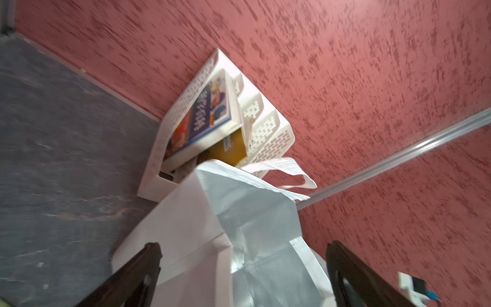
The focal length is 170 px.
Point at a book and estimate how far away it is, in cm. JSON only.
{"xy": [213, 118], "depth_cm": 36.0}
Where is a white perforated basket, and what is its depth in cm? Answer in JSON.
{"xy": [159, 187], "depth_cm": 36.1}
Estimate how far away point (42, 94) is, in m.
0.342
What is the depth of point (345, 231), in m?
0.807
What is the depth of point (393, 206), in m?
0.725
